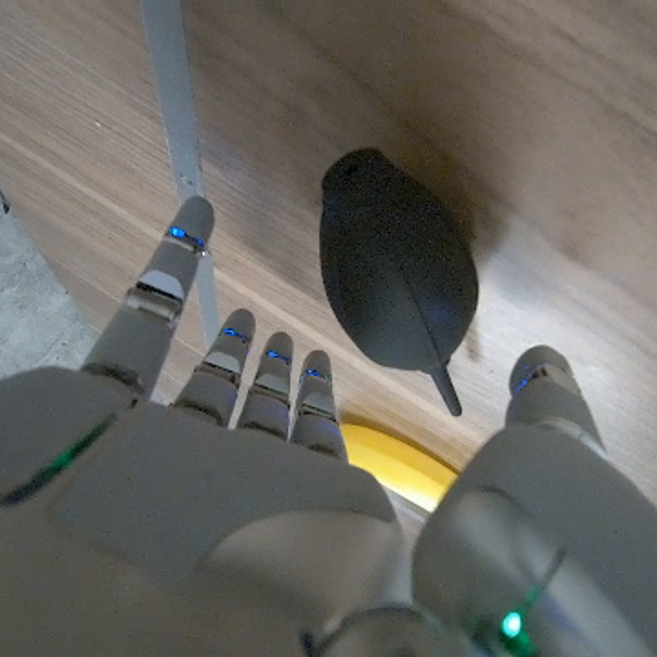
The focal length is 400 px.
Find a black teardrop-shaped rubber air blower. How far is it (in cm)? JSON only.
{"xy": [395, 280], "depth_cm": 12.4}
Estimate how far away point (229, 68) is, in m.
0.150
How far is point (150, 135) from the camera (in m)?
0.202
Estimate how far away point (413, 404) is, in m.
0.277
